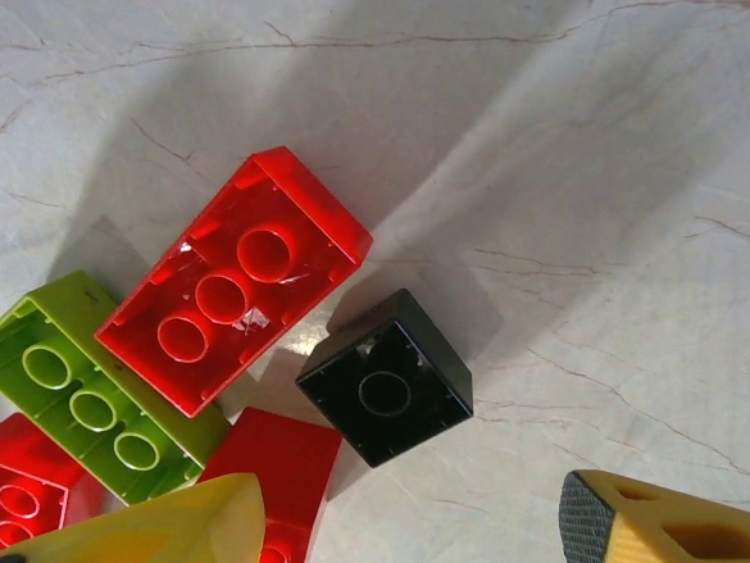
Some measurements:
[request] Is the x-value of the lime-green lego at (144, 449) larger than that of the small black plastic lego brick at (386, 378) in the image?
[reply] No
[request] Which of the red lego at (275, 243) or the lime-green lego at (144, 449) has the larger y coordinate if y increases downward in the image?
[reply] The lime-green lego
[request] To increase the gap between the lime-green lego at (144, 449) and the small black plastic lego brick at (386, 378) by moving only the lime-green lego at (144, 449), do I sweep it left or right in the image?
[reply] Left
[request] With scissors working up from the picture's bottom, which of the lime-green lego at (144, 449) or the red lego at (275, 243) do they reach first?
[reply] The lime-green lego
